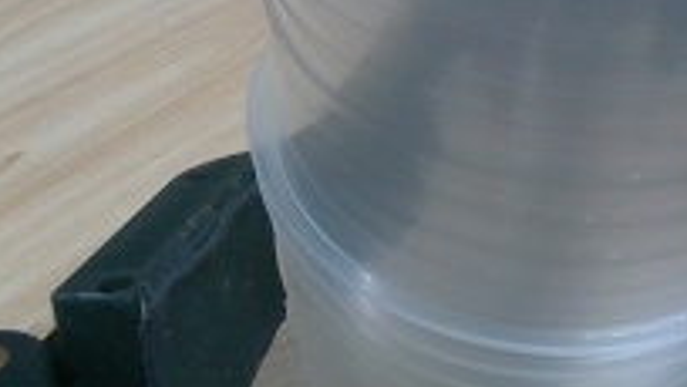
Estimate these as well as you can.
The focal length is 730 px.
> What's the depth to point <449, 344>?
71mm.
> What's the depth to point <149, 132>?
228mm.
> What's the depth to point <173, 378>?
74mm.
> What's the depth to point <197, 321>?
78mm.
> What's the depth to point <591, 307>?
68mm.
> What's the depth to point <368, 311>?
75mm.
